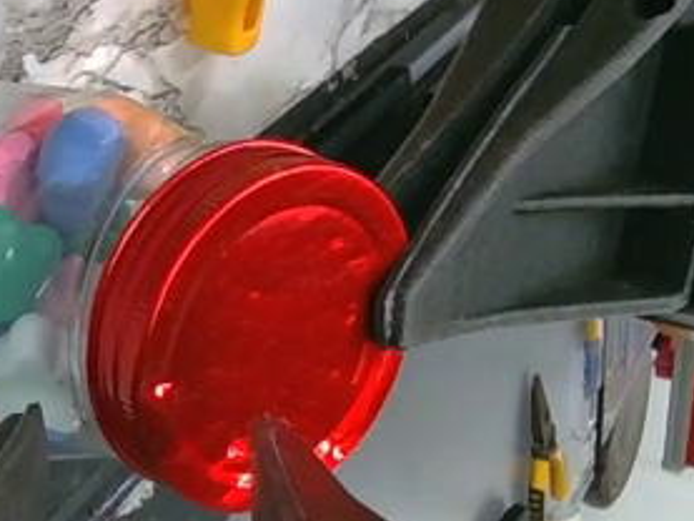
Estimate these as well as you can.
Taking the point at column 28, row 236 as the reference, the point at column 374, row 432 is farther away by 0.39 m.
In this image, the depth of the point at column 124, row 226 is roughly 0.15 m.
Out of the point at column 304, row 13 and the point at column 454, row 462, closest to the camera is the point at column 304, row 13.
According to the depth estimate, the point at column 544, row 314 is 0.21 m from the camera.
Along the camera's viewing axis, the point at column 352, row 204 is 0.17 m out.
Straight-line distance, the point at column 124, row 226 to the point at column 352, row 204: 0.04 m.
